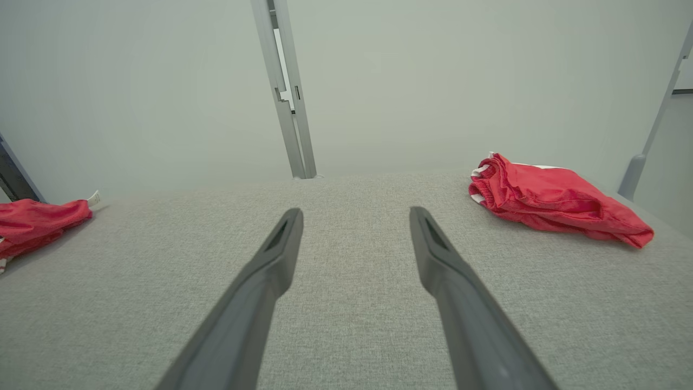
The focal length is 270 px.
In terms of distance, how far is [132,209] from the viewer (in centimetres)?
46.5

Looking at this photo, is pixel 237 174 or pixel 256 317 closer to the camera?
pixel 256 317

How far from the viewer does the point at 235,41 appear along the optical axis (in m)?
0.66

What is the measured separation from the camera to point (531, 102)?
68.1cm

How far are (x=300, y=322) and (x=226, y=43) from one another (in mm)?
706

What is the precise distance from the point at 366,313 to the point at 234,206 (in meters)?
0.28

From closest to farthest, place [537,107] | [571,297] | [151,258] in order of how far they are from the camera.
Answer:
1. [571,297]
2. [151,258]
3. [537,107]

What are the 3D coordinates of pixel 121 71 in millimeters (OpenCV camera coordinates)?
(-617, -338, 714)

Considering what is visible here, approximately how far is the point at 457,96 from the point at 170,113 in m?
0.80

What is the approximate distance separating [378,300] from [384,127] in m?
0.58

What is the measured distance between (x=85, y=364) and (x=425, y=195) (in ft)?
1.34

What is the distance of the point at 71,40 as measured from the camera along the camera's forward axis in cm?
68.0

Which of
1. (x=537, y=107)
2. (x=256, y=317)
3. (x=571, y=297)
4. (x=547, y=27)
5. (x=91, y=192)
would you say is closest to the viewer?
(x=256, y=317)

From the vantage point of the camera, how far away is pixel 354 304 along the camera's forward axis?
240 millimetres

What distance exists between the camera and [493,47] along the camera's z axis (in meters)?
0.63

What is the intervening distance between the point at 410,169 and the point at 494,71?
1.054ft

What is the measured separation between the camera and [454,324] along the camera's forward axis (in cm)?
6.7

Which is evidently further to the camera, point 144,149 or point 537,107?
point 144,149

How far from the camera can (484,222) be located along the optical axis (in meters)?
0.32

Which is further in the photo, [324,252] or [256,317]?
[324,252]

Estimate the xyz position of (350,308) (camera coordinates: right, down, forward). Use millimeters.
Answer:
(4, 101, 236)

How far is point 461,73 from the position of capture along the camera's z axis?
2.173 ft

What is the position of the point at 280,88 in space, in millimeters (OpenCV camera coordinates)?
(-172, -282, 711)
